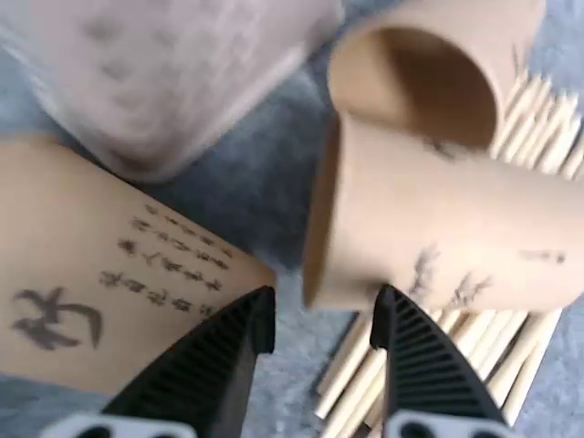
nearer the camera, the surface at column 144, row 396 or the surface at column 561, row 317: The surface at column 144, row 396.
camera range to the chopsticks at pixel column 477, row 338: 7.4 inches.
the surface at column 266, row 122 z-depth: 7.4 inches.
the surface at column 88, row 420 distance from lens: 2.9 inches.
